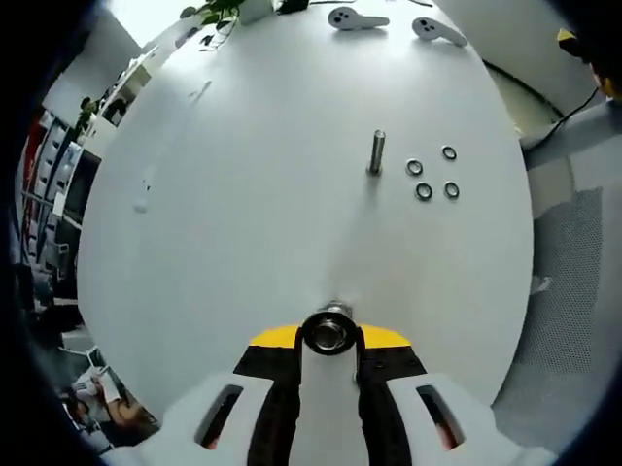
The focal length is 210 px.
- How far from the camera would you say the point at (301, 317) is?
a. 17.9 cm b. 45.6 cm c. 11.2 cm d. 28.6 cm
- a
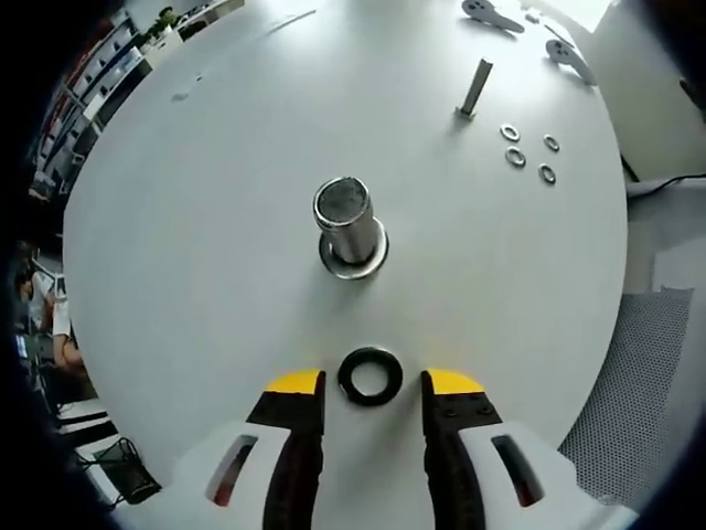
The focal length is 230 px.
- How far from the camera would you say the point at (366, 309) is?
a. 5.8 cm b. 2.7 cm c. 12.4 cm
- c
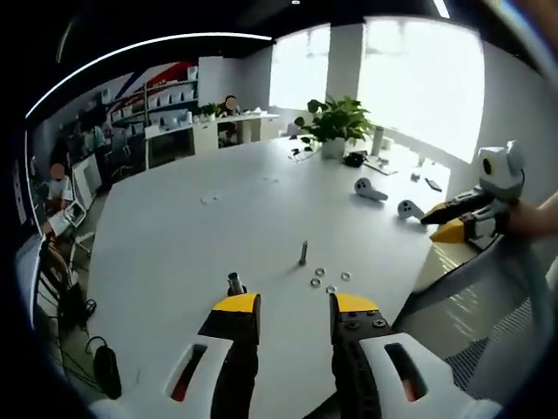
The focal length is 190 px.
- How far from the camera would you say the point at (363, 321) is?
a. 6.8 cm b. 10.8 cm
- a
